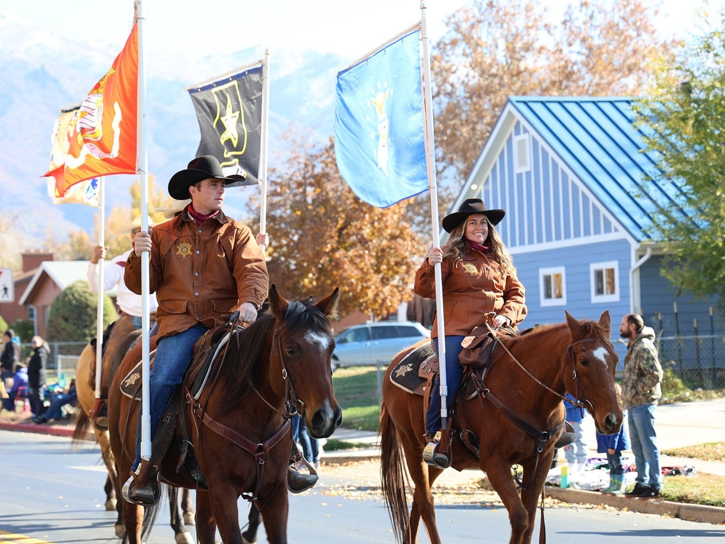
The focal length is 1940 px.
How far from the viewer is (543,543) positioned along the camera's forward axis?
49.5 feet

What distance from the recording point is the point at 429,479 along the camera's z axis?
1753 cm

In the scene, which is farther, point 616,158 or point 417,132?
point 616,158

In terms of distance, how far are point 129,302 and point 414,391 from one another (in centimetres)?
599

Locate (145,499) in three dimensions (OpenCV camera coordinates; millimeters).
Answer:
(-1515, 1589, 13531)

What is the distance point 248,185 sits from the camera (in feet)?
65.0

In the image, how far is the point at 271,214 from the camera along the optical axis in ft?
246

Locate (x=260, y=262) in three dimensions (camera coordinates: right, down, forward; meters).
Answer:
(-0.75, -0.07, 14.21)

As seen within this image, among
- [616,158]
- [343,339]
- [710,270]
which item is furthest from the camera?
[343,339]

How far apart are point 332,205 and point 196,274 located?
6099 centimetres

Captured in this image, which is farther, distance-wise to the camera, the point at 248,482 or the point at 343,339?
the point at 343,339

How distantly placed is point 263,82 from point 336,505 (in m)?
5.23

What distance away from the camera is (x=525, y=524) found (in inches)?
535

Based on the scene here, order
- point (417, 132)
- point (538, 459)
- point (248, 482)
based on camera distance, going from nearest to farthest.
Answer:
point (248, 482), point (538, 459), point (417, 132)

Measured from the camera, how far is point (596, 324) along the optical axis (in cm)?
1398

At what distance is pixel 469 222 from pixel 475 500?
7.97 m

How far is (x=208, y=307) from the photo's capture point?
1429 cm

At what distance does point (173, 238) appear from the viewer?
14.4 meters

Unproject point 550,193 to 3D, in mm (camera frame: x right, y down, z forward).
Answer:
(5769, -2393, 59437)

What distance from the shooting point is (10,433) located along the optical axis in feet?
147

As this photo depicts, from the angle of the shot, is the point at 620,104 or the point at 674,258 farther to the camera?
the point at 620,104

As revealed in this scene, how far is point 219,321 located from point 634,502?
904cm

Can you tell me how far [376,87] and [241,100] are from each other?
3819 millimetres
